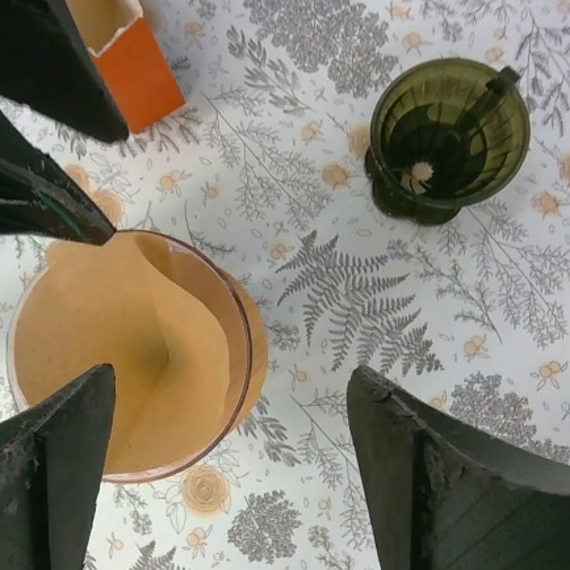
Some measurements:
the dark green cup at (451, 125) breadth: 105 mm
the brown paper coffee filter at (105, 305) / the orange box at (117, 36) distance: 196 mm
